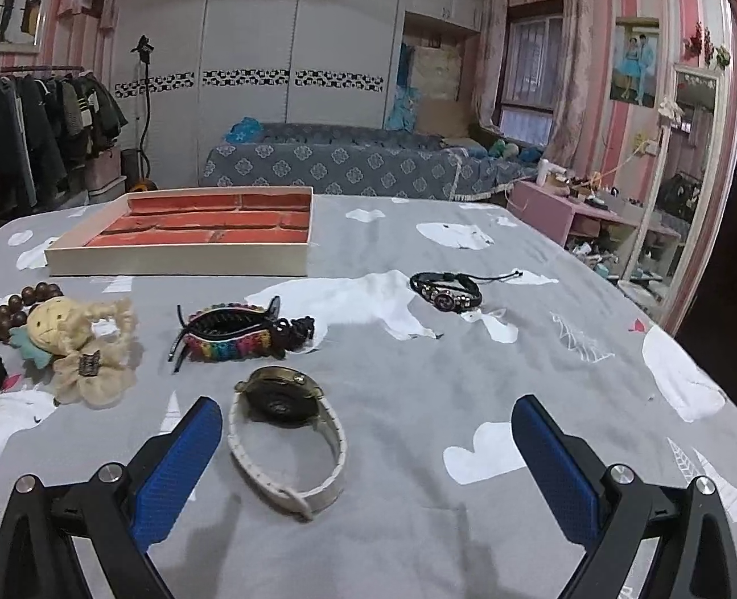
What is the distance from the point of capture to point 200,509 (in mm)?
132

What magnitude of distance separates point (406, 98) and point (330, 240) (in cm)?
358.2

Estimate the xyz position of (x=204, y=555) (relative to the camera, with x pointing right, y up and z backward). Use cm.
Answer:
(-7.2, -11.3, -11.2)

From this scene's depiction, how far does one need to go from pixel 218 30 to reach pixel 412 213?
350.6cm

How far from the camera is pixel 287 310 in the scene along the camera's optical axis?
293 millimetres

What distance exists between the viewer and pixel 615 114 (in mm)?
1748

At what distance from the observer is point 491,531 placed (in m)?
0.135

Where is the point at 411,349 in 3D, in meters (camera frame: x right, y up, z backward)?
(0.032, -0.037, -0.260)

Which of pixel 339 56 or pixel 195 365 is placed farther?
pixel 339 56

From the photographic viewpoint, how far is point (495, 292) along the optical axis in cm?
34.7

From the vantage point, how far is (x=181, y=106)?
9.137 ft

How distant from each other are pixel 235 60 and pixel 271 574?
379.7 cm

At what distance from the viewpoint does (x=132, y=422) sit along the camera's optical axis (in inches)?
6.62

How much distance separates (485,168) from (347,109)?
2.086 m

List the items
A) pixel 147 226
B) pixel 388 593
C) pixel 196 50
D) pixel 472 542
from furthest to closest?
1. pixel 196 50
2. pixel 147 226
3. pixel 472 542
4. pixel 388 593

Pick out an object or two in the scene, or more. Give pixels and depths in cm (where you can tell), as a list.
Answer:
- red-lined divided tray [181,265]: 32.1 cm
- plush doll hair tie [79,348]
- black cord bracelet [447,290]
- white-strap watch [286,440]: 17.9 cm

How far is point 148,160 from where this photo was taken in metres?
2.749

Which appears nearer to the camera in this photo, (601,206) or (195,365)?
(195,365)
